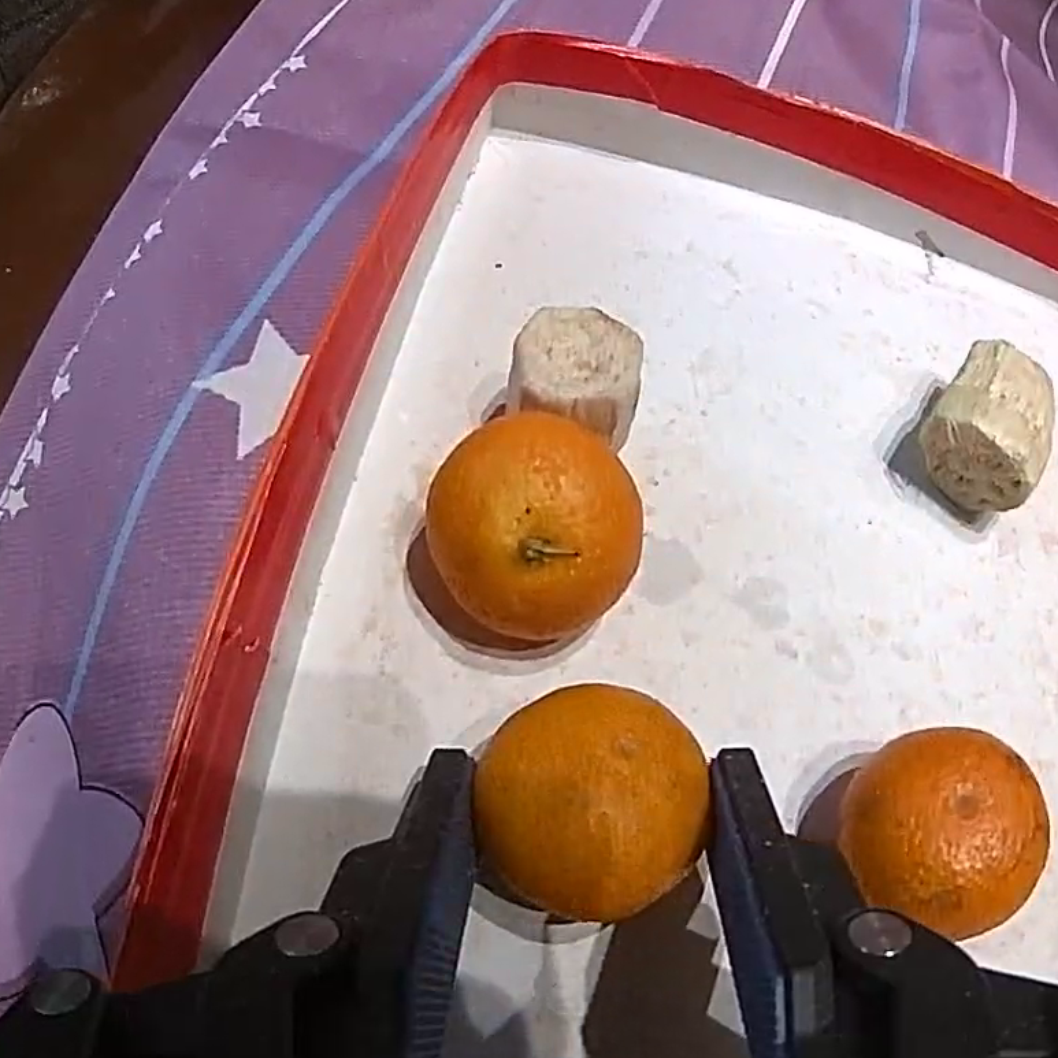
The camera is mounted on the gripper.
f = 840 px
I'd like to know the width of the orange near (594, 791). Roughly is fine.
3 cm
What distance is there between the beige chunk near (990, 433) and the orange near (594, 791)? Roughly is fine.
11 cm
